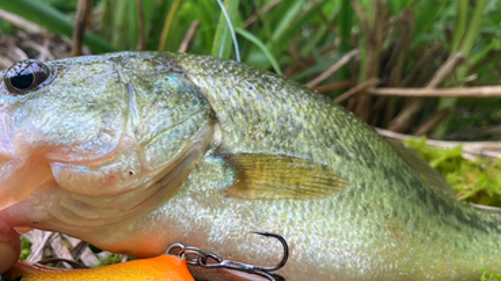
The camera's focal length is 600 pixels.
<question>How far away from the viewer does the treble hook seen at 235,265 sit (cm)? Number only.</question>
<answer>16</answer>
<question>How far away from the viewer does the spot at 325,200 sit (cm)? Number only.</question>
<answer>17</answer>
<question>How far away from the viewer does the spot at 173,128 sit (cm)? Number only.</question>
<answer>16</answer>
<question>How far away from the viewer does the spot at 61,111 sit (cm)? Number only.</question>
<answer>15</answer>
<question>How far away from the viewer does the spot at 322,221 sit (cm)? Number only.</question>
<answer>17</answer>
